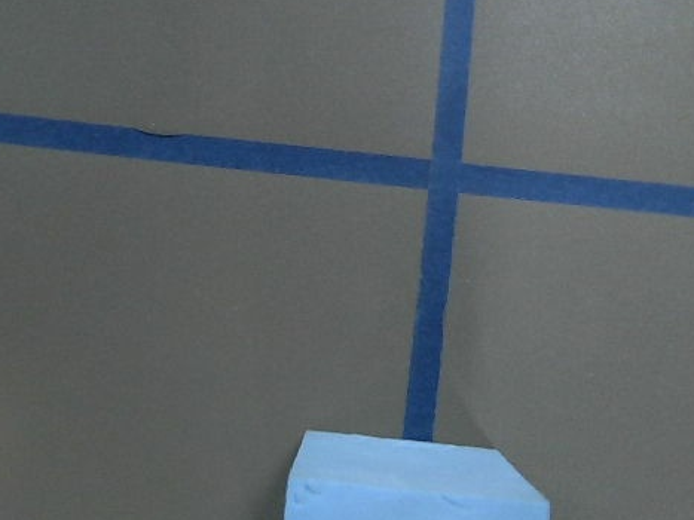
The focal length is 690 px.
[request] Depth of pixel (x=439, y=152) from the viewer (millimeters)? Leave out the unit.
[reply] 222
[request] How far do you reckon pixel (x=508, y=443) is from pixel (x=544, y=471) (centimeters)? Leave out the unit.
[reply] 1.4
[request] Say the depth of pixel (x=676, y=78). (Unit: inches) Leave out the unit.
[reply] 8.8
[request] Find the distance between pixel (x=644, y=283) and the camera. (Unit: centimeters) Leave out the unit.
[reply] 22.0
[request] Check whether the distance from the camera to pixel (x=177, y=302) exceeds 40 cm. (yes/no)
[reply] No
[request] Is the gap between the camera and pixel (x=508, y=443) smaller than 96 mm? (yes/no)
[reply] No
